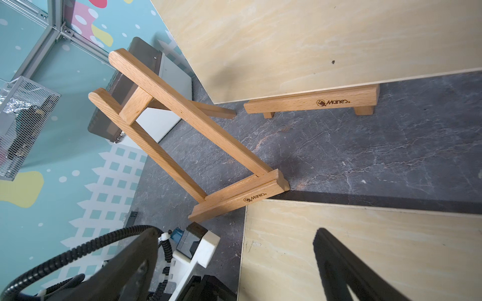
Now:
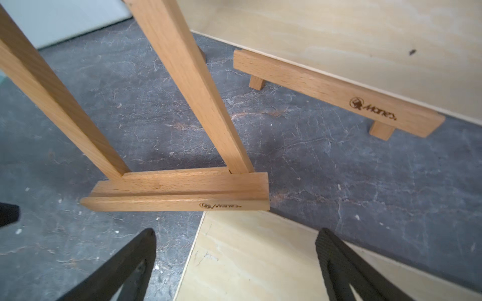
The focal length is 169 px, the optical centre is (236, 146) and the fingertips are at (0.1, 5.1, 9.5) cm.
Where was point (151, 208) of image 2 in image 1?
[221, 211]
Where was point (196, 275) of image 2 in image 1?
[249, 258]
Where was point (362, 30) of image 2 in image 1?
[300, 64]
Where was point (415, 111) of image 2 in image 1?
[354, 93]
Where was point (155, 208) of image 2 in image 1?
[223, 211]
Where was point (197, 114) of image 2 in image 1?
[225, 149]
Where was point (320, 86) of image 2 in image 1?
[295, 103]
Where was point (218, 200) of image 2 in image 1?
[252, 193]
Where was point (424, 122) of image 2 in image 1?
[366, 96]
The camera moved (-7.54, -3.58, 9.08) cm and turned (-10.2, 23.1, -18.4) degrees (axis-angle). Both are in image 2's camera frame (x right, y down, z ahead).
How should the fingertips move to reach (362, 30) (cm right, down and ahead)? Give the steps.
Match in image 1: (300, 64)
Lens distortion: small
With the camera's turn undone = (300, 64) rotated by (10.2, -23.1, 18.4) degrees = (259, 48)
Shift in x = 259 − 362 = -103 px
Pixels from centre = 259 − 236 = 23 px
Depth = (focal length × move right − pixels from centre × move ahead) ÷ shift = (169 × (-7.54) − 23 × 9.08) ÷ (-103) = (-1274.26 − 208.84) ÷ (-103) = -1483.1 ÷ (-103) = 14.4 cm
Right of the camera ≈ 10.8 cm
Down from the camera ≈ -9.2 cm
From the fingertips = (right, down, depth) − fingertips = (10.8, -9.2, 14.4) − (0.1, 5.1, 9.5) = (10.7, -14.3, 4.9) cm
Would closing now pinch that exact spot? no
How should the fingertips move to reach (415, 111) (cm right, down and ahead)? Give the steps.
Match in image 1: (354, 93)
Lens distortion: small
With the camera's turn undone = (354, 93) rotated by (10.2, -23.1, 18.4) degrees = (288, 97)
Shift in x = 288 − 415 = -127 px
Pixels from centre = 288 − 236 = 52 px
Depth = (focal length × move right − pixels from centre × move ahead) ÷ shift = (169 × (-7.54) − 52 × 9.08) ÷ (-127) = (-1274.26 − 472.16) ÷ (-127) = -1746.42 ÷ (-127) = 13.8 cm
Right of the camera ≈ 14.7 cm
Down from the camera ≈ -2.6 cm
From the fingertips = (right, down, depth) − fingertips = (14.7, -2.6, 13.8) − (0.1, 5.1, 9.5) = (14.6, -7.7, 4.3) cm
Would closing now pinch that exact spot? no
